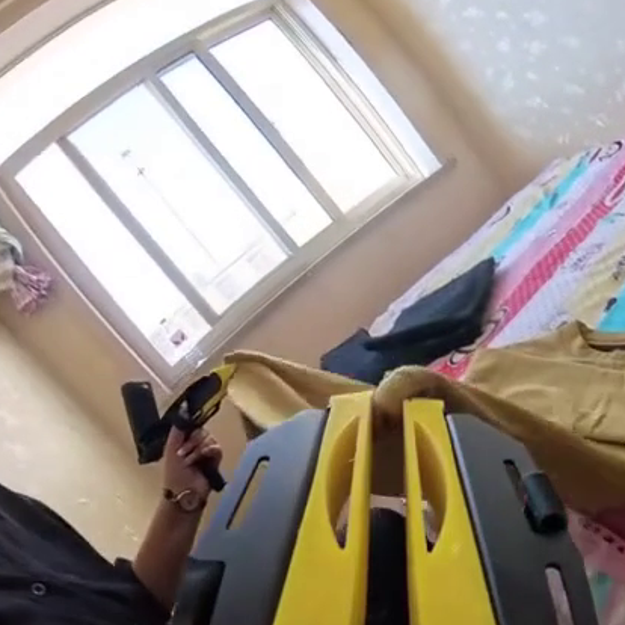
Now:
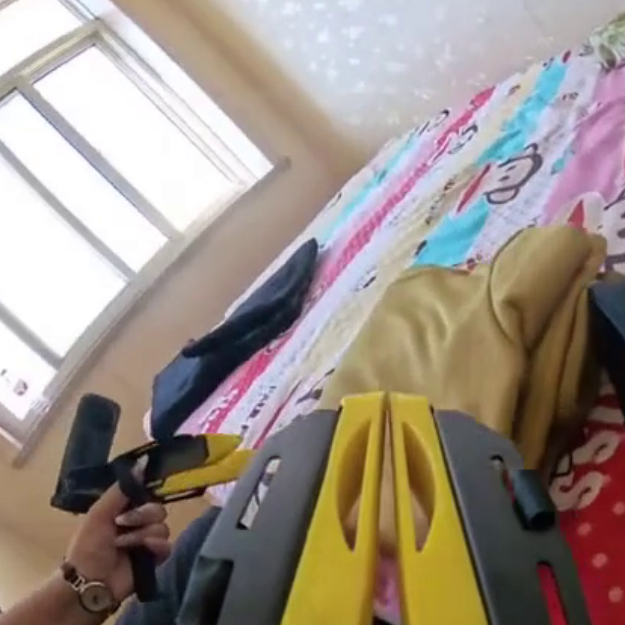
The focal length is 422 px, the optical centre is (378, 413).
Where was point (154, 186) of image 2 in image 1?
[324, 167]
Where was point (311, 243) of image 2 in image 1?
[489, 261]
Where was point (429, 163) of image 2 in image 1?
[607, 203]
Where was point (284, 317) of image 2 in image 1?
[466, 334]
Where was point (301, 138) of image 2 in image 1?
[469, 140]
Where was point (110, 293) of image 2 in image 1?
[272, 263]
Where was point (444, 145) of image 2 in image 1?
[621, 185]
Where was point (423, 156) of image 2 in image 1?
[598, 191]
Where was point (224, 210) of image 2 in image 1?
[390, 201]
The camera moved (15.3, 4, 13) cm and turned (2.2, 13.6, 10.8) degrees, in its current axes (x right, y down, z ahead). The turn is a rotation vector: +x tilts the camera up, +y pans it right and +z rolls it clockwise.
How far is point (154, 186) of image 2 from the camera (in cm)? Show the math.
Match in image 1: (324, 167)
Lens distortion: too large to triangulate
Estimated depth ≈ 187.1 cm
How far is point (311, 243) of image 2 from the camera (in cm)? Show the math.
Match in image 1: (489, 261)
Lens distortion: too large to triangulate
Estimated depth ≈ 114.6 cm
